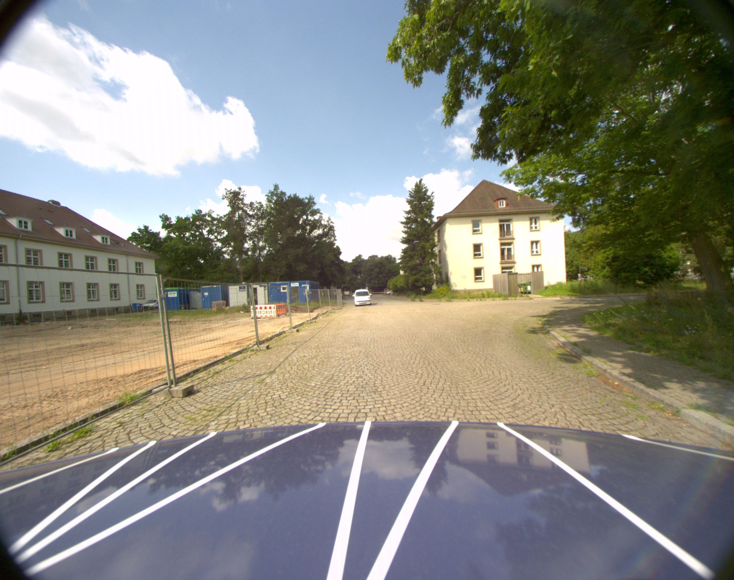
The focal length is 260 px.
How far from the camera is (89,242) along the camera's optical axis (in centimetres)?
3572

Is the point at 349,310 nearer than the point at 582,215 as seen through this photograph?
Yes

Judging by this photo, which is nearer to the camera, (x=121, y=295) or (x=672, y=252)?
(x=672, y=252)

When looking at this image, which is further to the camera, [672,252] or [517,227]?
[517,227]

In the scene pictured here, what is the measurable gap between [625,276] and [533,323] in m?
23.2

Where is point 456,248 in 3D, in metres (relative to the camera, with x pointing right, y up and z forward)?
(12.84, 6.49, 37.79)

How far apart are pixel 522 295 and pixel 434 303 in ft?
30.2

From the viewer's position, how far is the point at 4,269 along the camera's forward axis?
27.0 meters

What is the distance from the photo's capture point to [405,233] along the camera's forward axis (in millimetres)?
42190

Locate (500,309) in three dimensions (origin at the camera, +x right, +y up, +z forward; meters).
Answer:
(8.77, -1.10, 17.06)

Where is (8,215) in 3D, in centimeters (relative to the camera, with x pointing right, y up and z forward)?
(-4122, 885, 2951)

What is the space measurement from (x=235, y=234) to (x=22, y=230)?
2643 cm

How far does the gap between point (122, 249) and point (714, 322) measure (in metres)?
57.4

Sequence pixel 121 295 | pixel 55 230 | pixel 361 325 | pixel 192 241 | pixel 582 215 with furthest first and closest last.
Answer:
pixel 192 241
pixel 582 215
pixel 121 295
pixel 55 230
pixel 361 325

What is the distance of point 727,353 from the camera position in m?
4.39

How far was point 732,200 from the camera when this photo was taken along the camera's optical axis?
219 inches

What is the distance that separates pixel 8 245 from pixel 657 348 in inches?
1964

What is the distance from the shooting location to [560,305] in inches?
687

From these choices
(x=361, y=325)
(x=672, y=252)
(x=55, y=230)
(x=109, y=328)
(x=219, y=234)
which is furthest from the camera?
(x=219, y=234)

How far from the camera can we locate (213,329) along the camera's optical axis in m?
17.2

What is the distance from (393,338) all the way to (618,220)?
14.8 meters

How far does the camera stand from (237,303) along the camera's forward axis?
100 ft

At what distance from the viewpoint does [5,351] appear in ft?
41.8
